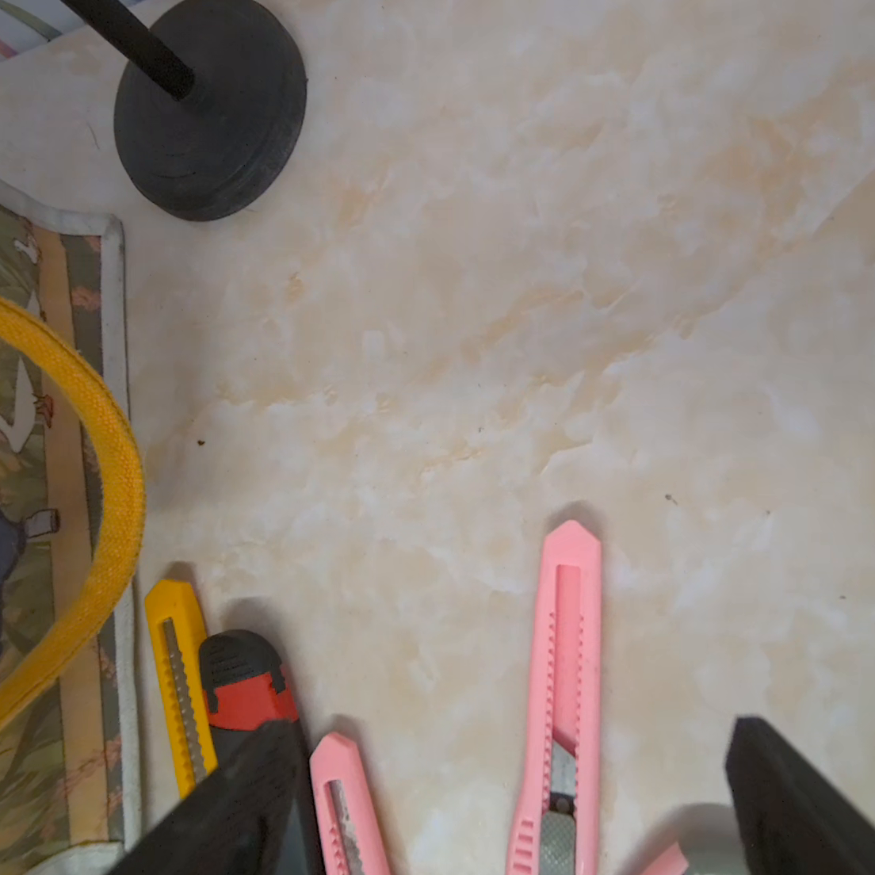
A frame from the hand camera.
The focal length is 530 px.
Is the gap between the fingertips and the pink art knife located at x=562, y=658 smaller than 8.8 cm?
No

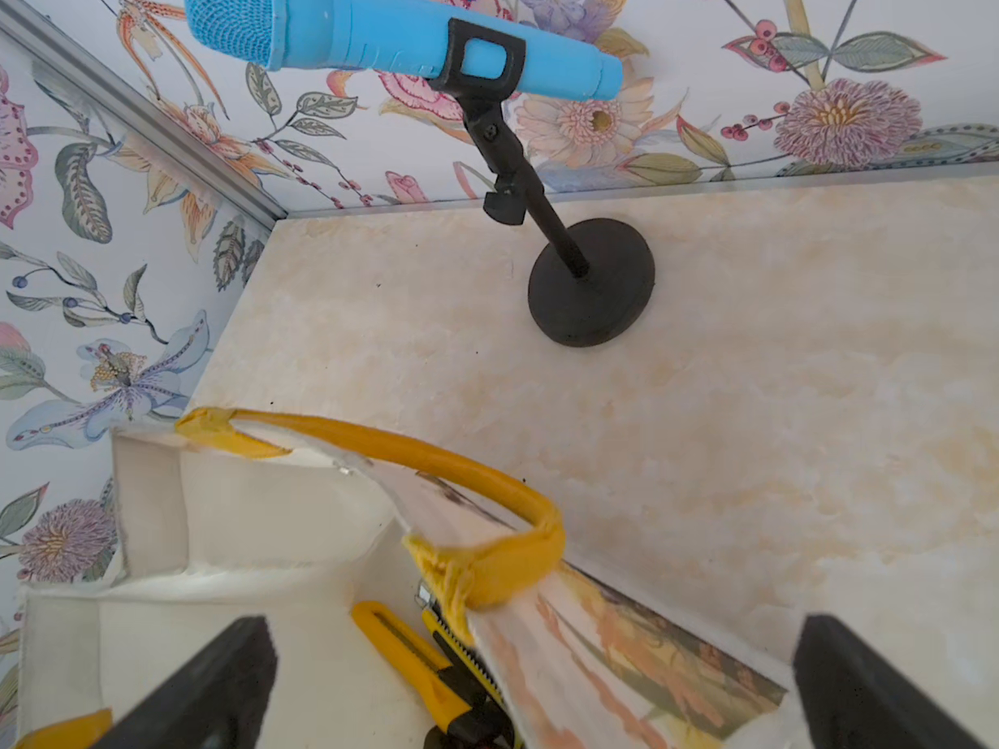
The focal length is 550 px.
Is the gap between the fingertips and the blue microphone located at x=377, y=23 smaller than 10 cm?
No

